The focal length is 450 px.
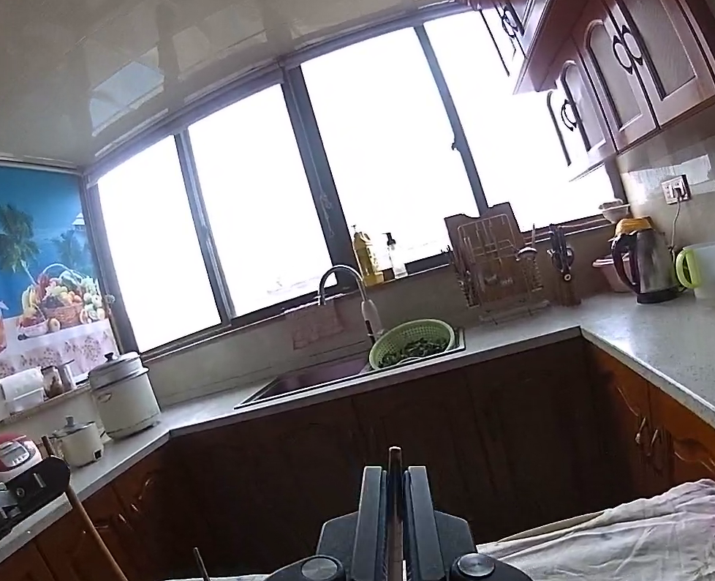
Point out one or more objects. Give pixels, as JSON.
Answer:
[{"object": "thin dark stick", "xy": [205, 574]}]

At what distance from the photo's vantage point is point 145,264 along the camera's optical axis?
2334 millimetres

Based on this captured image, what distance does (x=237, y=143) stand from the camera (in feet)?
7.204

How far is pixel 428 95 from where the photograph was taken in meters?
1.983

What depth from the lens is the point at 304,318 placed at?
1.935 m

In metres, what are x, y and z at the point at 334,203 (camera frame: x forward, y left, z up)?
(2.087, 0.109, 0.411)

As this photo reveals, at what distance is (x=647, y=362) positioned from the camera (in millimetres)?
704

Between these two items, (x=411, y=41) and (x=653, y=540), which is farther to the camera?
(x=411, y=41)

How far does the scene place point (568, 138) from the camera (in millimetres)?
1564

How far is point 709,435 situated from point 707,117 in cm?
70.5

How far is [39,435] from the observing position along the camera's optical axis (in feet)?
4.650

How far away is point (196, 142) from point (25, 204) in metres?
0.974

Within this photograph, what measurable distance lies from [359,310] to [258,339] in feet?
1.633

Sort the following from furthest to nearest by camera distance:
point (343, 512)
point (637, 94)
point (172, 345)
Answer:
point (172, 345) > point (343, 512) > point (637, 94)

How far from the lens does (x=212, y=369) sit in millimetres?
2084

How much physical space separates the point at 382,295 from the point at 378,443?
0.684 metres

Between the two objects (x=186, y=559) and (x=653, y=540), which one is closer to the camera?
(x=653, y=540)

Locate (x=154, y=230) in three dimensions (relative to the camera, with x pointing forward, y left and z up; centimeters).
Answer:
(231.0, 111.8, 36.0)
